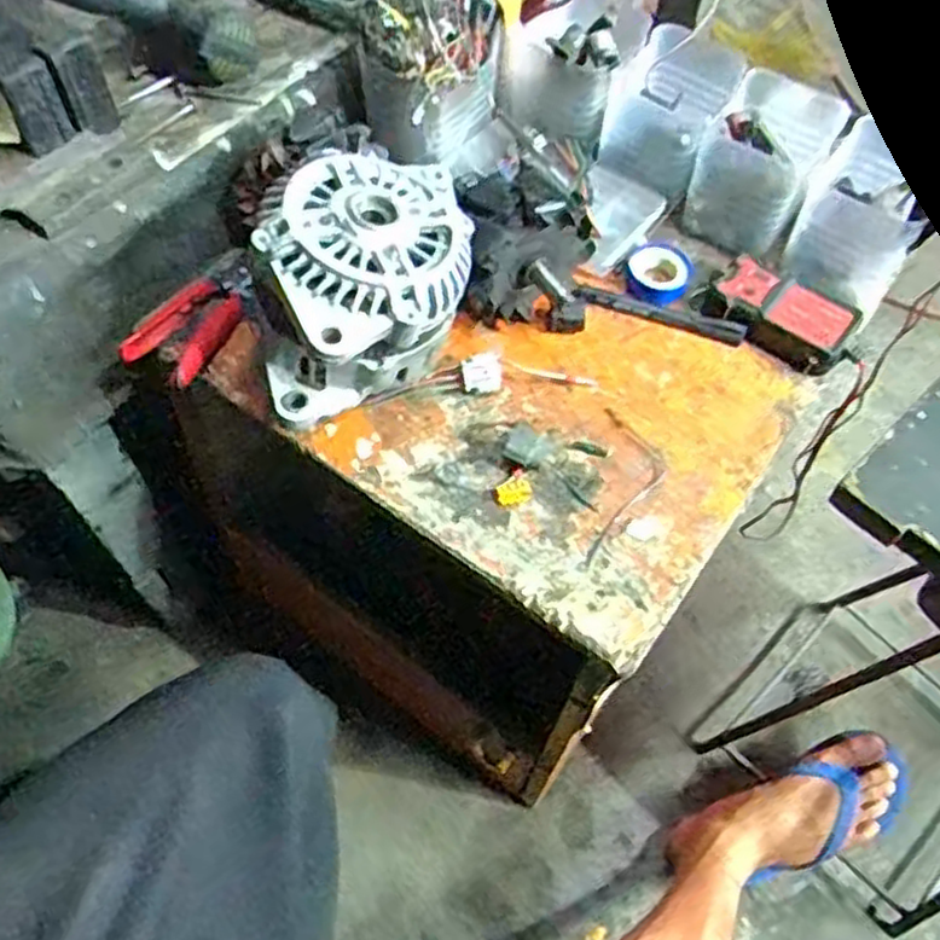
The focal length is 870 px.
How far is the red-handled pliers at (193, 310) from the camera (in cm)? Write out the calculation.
Opposite edges: (236, 249), (132, 364)
True span across the view ≈ 11.5 cm
Apparent span = √((236 - 132)² + (364 - 249)²) = 155 px
Depth = focal length · true span / apparent span = 870 · 11.5 / 155 = 64.5 cm
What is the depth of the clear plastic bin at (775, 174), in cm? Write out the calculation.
Opposite edges: (803, 83), (709, 243)
True span across the view ≈ 15.5 cm
Apparent span = √((803 - 709)² + (243 - 83)²) = 186 px
Depth = focal length · true span / apparent span = 870 · 15.5 / 186 = 72.5 cm
